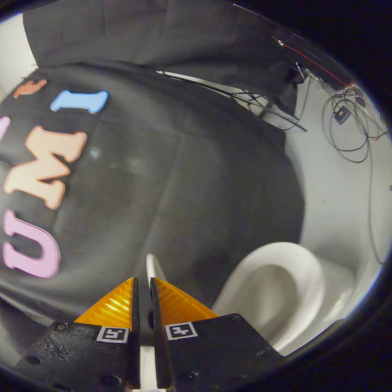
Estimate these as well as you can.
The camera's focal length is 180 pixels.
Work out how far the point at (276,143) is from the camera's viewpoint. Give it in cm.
~85.5 cm
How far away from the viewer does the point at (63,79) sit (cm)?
~57.0 cm
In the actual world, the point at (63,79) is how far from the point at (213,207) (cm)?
~114.9 cm
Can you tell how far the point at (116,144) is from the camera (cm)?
~57.2 cm
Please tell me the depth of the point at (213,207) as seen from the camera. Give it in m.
~0.604 m
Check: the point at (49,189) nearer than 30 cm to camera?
no
